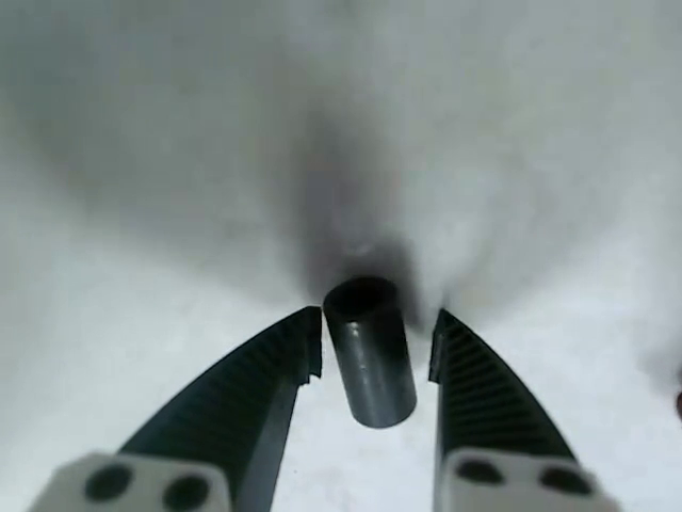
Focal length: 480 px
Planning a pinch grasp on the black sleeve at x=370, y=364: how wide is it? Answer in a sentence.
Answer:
In reality, the black sleeve at x=370, y=364 is 18 mm wide.
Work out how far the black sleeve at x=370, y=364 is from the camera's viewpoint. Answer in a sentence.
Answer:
From where the picture was taken, the black sleeve at x=370, y=364 is about 117 mm away.
